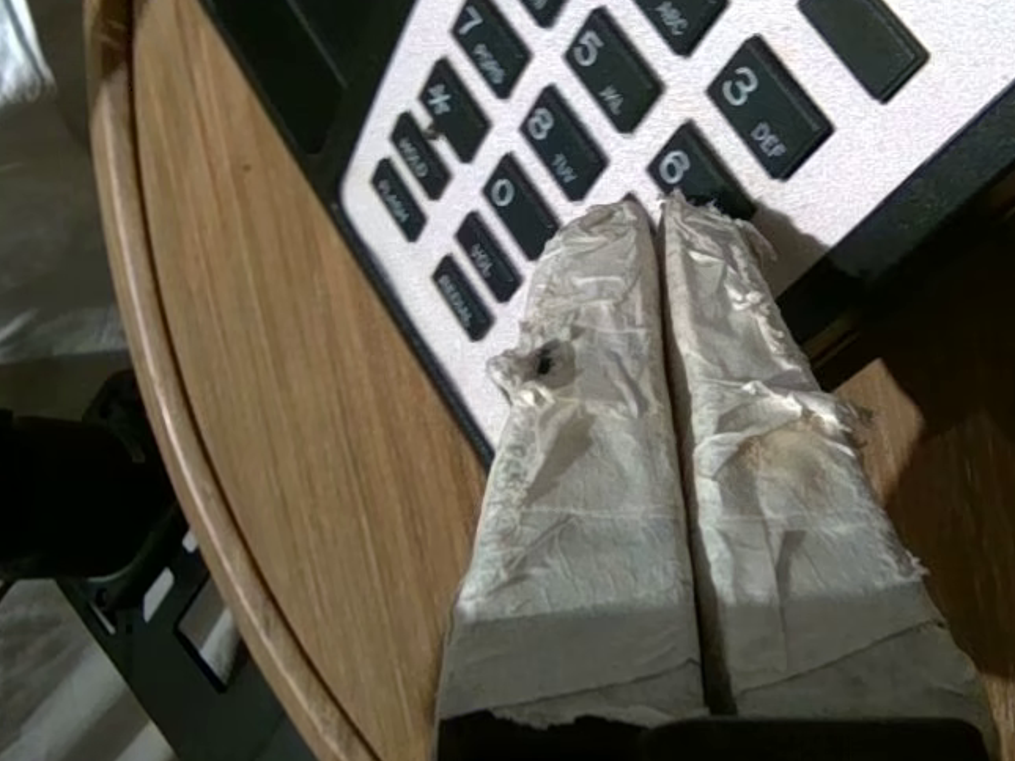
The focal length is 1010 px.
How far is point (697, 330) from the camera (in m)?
0.094
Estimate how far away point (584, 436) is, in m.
0.081
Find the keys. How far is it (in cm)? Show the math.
Location: (592, 63)
Opposite edges: (580, 28), (645, 113)
Size in pixels = √((645 - 580)² + (113 - 28)²) = 107 px
Actual size ≈ 1.5 cm
Depth = focal length · actual size / size in pixels = 1010 · 1.5 / 107 = 14.2 cm
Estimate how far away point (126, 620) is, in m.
0.584
